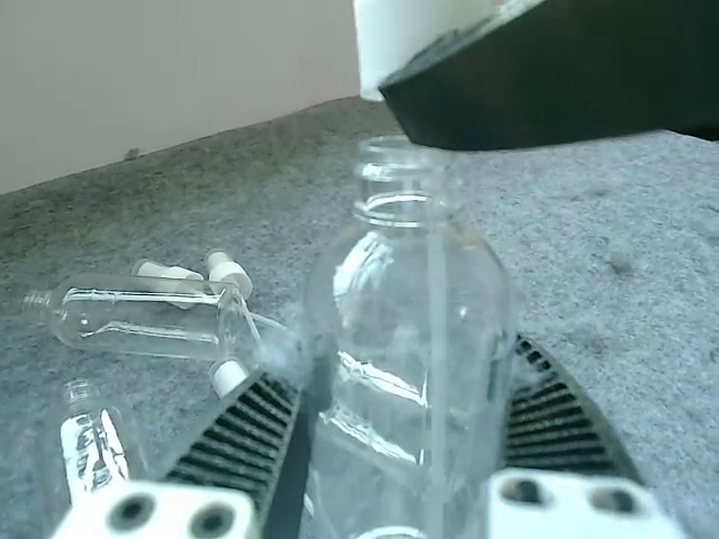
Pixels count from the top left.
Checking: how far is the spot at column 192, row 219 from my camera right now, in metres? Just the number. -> 0.38
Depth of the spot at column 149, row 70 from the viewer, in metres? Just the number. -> 0.43
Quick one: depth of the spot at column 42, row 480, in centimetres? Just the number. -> 21
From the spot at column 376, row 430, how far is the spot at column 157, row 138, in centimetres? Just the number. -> 43
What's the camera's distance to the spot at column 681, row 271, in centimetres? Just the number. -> 34
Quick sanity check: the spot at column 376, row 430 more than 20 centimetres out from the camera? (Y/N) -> N
